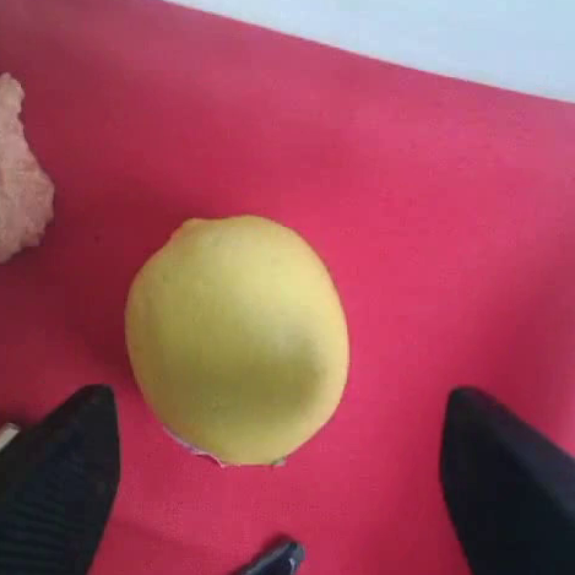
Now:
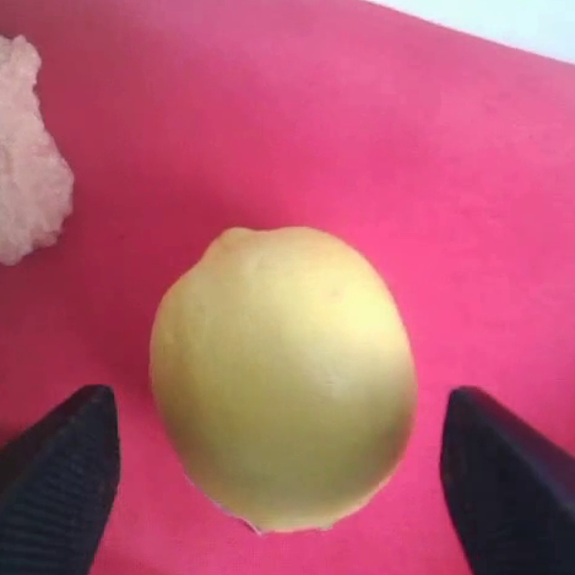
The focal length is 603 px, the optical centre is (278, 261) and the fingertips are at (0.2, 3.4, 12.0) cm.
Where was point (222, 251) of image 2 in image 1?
[182, 235]
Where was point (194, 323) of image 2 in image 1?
[161, 290]
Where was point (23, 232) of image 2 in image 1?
[13, 234]
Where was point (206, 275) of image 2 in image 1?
[169, 254]
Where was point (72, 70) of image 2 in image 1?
[52, 99]
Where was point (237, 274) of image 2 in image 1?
[194, 250]
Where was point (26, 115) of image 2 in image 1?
[13, 137]
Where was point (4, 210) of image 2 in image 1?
out of view
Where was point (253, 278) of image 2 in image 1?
[207, 253]
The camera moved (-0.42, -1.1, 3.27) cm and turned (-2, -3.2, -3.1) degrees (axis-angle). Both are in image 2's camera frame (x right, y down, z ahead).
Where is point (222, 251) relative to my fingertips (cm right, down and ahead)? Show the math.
In image 1: (182, 235)
Lens distortion: small
Without the rotation = (182, 235) rotated by (2, 3.2, 3.1) degrees = (218, 210)
Disparity in y = 210 - 251 = -41 px
Pixels from centre = 210 - 261 = -51 px
Depth = (focal length * move down - pixels from centre * move ahead) / disparity = (603 * (-1.1) - (-51) * 3.27) / (-41) = (-663.3 - (-166.77)) / (-41) = -496.53 / (-41) = 12.1 cm
Right of the camera = (x - centre x) * depth / focal length = (222 - 278) * 12.1 / 603 = -1.1 cm
Down from the camera = (y - centre y) * depth / focal length = (251 - 261) * 12.1 / 603 = -0.2 cm
Offset = (right, down, depth) - fingertips = (-1.1, -0.2, 12.1) - (0.2, 3.4, 12.0) = (-1.3, -3.6, 0.1) cm
Is that point where the fingertips would close? no
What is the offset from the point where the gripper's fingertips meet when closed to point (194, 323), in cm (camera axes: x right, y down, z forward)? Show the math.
In image 1: (161, 290)
Lens distortion: small
Without the rotation = (161, 290) rotated by (2, 3.2, 3.1) degrees = (195, 263)
Disparity in y = 263 - 323 = -60 px
Pixels from centre = 263 - 261 = 2 px
Depth = (focal length * move down - pixels from centre * move ahead) / disparity = (603 * (-1.1) - 2 * 3.27) / (-60) = (-663.3 - 6.54) / (-60) = -669.84 / (-60) = 11.2 cm
Right of the camera = (x - centre x) * depth / focal length = (194 - 278) * 11.2 / 603 = -1.6 cm
Down from the camera = (y - centre y) * depth / focal length = (323 - 261) * 11.2 / 603 = 1.2 cm
Offset = (right, down, depth) - fingertips = (-1.6, 1.2, 11.2) - (0.2, 3.4, 12.0) = (-1.8, -2.2, -0.8) cm
Is that point where the fingertips would close? no
